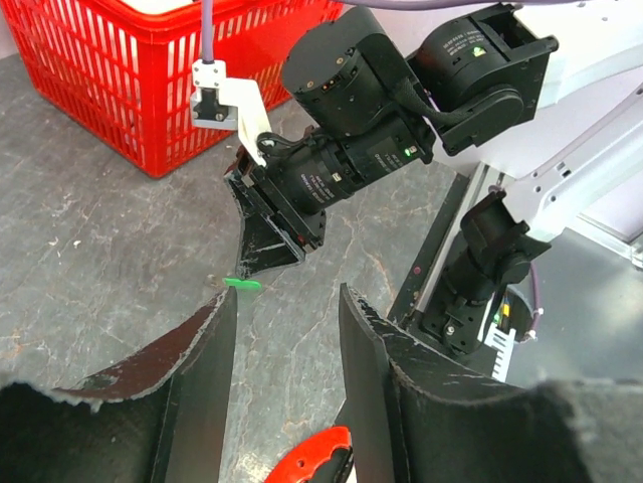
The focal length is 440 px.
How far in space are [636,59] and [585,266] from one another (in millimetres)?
466

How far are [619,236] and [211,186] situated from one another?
0.691 meters

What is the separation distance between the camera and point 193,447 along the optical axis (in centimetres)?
8.0

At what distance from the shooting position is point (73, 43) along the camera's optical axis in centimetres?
46.9

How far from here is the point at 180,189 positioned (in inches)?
22.71

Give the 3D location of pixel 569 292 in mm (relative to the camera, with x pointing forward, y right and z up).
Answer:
(658, 362, -75)

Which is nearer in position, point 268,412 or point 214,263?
point 268,412

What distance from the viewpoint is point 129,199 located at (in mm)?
544

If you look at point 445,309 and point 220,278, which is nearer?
point 220,278

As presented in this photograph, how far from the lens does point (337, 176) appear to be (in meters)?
0.329

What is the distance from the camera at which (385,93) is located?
28.0cm

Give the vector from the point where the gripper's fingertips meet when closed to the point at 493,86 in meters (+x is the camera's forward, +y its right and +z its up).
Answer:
(0.133, 0.120, 0.118)

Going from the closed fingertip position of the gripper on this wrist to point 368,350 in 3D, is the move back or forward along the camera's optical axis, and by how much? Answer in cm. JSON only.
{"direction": "back", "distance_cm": 5.5}

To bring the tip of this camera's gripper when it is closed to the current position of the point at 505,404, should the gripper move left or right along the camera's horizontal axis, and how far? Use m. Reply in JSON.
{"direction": "right", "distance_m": 0.029}

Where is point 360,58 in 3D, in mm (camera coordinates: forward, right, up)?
(258, 22, 108)

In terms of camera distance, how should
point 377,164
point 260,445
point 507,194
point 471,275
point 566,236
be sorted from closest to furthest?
1. point 377,164
2. point 260,445
3. point 507,194
4. point 471,275
5. point 566,236

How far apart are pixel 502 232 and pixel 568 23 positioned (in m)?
0.239

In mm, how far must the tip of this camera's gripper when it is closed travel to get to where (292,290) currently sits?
382

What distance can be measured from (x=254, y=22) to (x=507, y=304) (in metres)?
0.492

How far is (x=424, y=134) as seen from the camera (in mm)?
312

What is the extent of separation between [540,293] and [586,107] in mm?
295

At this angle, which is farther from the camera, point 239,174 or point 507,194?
point 507,194

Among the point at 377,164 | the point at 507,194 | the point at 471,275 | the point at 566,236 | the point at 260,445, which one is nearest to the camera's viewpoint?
the point at 377,164

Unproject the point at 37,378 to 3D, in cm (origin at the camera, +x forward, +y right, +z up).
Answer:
(38.6, -26.6, -12.9)

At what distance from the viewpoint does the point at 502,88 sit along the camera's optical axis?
280 millimetres

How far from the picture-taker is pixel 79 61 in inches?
19.20

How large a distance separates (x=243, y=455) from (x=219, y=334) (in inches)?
13.54
